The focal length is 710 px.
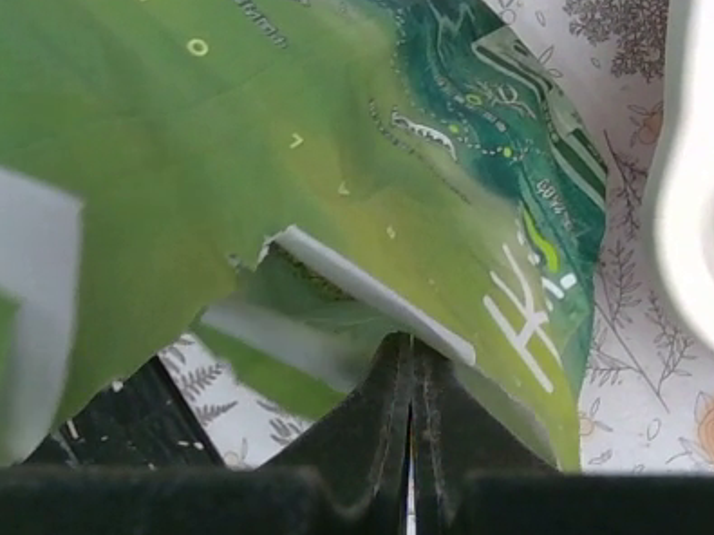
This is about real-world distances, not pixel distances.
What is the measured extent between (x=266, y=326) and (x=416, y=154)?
0.058 metres

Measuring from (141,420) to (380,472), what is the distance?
1.073 feet

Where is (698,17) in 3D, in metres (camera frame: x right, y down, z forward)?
(0.107, -0.078, 0.211)

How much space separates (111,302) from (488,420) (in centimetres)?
5.1

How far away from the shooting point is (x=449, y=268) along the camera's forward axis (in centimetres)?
15.3

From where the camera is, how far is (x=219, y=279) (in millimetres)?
106

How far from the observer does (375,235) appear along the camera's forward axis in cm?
13.9

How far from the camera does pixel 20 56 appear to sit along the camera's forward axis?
106 mm

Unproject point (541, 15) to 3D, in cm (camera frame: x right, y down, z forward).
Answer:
(8.6, -11.8, 32.3)

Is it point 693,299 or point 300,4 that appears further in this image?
point 693,299

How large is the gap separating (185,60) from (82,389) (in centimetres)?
7.1

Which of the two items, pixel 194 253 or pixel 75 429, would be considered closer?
pixel 194 253

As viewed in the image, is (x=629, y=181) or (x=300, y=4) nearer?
(x=300, y=4)

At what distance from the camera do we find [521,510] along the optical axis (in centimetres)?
3.3

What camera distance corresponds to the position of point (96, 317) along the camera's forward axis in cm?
8.8

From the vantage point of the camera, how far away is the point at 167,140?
115 millimetres

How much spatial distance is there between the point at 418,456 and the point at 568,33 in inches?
11.27

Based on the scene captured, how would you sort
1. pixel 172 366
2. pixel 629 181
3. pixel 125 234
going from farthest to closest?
1. pixel 172 366
2. pixel 629 181
3. pixel 125 234

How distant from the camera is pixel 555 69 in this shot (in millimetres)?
324

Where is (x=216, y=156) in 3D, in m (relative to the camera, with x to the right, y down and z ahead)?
(-0.023, -0.019, 0.121)

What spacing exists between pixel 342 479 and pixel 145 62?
0.083m

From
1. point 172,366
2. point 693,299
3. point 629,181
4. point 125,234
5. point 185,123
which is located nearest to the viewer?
point 125,234

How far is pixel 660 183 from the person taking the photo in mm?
220
